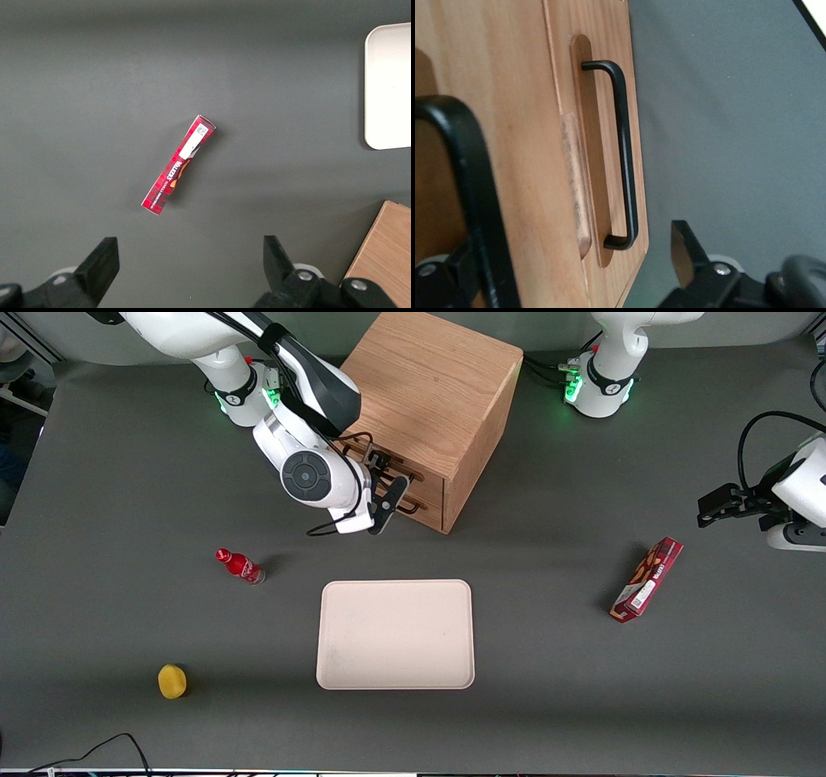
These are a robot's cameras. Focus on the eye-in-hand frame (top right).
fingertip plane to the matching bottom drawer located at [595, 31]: 0.13 metres.
